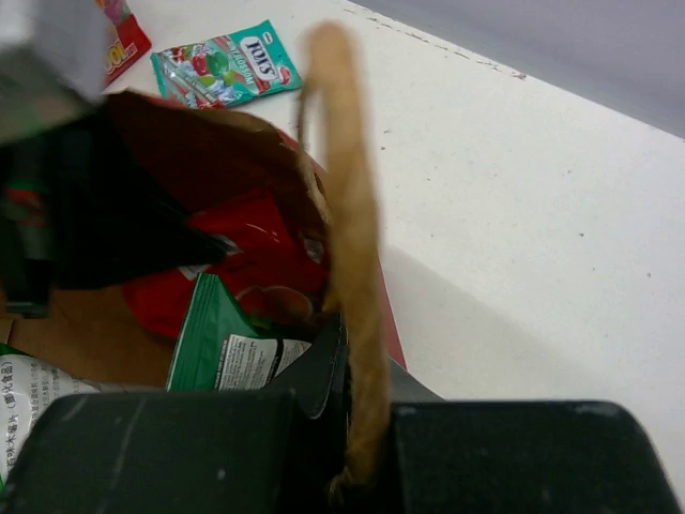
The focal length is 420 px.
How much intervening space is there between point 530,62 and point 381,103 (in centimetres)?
21.4

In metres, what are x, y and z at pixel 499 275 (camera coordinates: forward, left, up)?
(0.443, -0.156, -0.013)

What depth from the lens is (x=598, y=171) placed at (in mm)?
488

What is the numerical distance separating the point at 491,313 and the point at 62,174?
378mm

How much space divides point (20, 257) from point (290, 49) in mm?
528

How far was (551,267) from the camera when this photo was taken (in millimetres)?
443

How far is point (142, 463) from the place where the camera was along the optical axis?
31 mm

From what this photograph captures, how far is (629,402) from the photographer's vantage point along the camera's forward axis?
384 mm

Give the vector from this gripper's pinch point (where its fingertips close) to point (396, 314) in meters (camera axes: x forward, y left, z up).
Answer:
(0.282, -0.048, -0.034)

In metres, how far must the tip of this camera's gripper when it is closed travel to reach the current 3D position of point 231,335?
0.08

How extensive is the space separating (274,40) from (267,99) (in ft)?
0.35

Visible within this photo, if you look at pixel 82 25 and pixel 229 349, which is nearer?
pixel 82 25

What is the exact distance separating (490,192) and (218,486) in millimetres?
496

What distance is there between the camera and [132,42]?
0.60 meters

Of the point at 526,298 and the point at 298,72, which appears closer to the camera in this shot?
the point at 526,298

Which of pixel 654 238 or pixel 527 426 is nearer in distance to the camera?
pixel 527 426

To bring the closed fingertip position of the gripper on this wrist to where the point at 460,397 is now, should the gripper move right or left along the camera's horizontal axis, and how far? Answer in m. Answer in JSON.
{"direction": "right", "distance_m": 0.105}

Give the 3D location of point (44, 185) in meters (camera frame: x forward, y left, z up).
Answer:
(0.156, 0.115, 0.029)

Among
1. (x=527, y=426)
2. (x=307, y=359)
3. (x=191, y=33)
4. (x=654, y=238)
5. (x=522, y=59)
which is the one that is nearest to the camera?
(x=527, y=426)

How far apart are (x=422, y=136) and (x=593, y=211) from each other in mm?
216

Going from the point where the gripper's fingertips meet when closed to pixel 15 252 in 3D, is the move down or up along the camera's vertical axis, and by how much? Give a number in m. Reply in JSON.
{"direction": "up", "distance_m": 0.023}

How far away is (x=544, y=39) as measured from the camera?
54.5cm

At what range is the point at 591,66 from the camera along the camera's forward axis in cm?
53.7

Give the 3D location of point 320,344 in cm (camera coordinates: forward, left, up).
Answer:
(11.4, 0.8, -2.2)

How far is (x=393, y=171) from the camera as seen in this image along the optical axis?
0.50m

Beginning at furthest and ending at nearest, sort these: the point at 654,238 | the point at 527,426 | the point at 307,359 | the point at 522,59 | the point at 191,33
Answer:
the point at 191,33
the point at 522,59
the point at 654,238
the point at 307,359
the point at 527,426

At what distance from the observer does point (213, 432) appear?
33 millimetres
